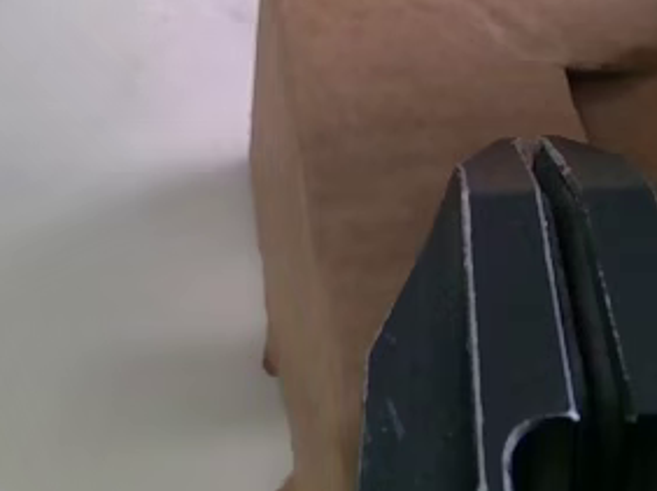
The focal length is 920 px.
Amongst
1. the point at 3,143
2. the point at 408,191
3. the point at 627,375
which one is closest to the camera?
the point at 627,375

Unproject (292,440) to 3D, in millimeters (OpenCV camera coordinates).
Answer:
(-5, 27, 136)

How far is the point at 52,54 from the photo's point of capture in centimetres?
16.2

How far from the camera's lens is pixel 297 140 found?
10.1cm

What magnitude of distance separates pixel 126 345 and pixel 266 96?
1.85 inches

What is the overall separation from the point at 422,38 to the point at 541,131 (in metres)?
0.02

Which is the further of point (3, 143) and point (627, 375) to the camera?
point (3, 143)

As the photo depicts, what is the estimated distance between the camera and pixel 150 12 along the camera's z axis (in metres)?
0.17

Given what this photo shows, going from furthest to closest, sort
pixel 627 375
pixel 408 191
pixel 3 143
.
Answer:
pixel 3 143, pixel 408 191, pixel 627 375

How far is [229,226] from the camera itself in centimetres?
15.3

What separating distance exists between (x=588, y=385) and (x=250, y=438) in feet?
0.27

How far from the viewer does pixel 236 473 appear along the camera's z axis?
13.8 centimetres

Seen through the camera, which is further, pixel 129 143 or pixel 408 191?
pixel 129 143

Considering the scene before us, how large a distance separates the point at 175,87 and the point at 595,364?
11.3cm

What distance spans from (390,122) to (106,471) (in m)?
0.07

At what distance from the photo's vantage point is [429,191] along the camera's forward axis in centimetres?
10.0

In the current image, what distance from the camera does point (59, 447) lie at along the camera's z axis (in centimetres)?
13.9

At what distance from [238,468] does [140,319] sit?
2.7 cm

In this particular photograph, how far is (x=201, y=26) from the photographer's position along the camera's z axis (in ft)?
0.55

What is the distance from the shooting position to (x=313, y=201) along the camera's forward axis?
0.325 ft

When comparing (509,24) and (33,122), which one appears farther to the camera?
(33,122)

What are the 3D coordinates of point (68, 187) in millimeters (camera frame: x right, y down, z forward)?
(-42, -10, 153)

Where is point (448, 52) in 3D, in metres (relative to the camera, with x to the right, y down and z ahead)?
(0.014, -0.023, 0.106)
